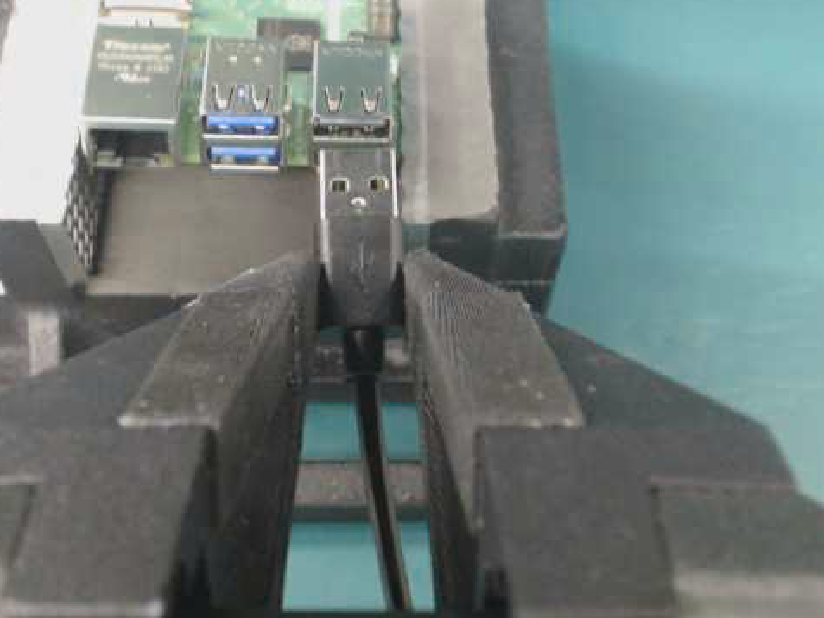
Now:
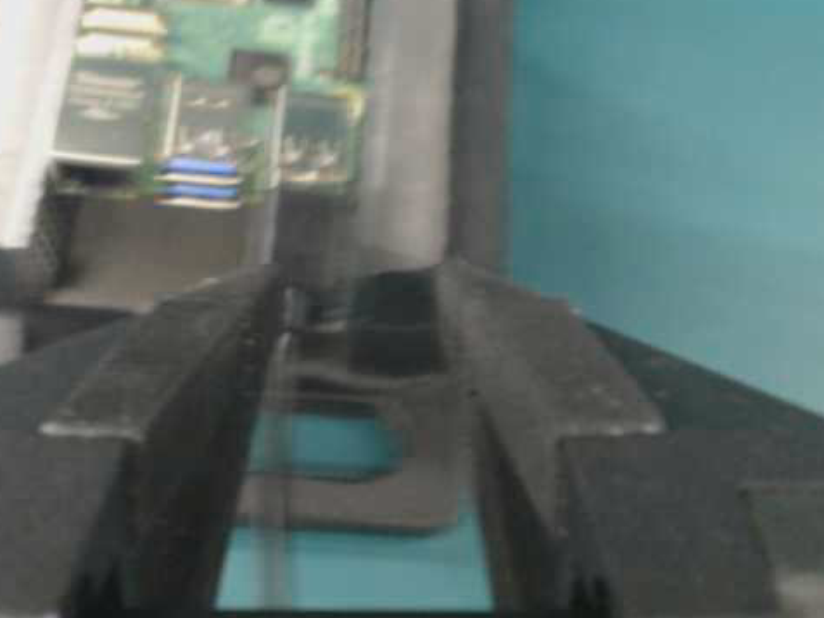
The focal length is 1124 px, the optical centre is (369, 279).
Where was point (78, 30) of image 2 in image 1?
[101, 10]
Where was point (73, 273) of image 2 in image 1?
[111, 264]
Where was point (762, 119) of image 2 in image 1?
[799, 81]
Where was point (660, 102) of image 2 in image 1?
[693, 72]
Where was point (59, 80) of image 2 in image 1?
[85, 56]
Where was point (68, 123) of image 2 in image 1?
[97, 89]
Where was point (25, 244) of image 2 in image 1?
[58, 220]
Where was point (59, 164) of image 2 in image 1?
[90, 131]
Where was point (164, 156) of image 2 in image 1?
[200, 114]
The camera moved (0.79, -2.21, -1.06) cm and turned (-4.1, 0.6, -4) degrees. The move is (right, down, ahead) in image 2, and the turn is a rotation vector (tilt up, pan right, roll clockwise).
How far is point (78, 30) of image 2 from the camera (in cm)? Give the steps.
In image 1: (101, 10)
Lens distortion: small
Corrected for the turn = (101, 10) rotated by (4.1, -0.6, 4) degrees = (106, -96)
Shift in y = -96 - 30 = -126 px
Pixels from centre = -96 - 279 = -375 px
Depth = (focal length * move down - pixels from centre * move ahead) / shift = (1124 * (-2.21) - (-375) * (-1.06)) / (-126) = (-2484.04 - 397.5) / (-126) = -2881.54 / (-126) = 22.9 cm
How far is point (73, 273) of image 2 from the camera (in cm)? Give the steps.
In image 1: (111, 264)
Lens distortion: small
Corrected for the turn = (111, 264) rotated by (4.1, -0.6, 4) degrees = (102, 165)
Shift in y = 165 - 273 = -108 px
Pixels from centre = 165 - 279 = -114 px
Depth = (focal length * move down - pixels from centre * move ahead) / shift = (1124 * (-2.21) - (-114) * (-1.06)) / (-108) = (-2484.04 - 120.84) / (-108) = -2604.88 / (-108) = 24.1 cm
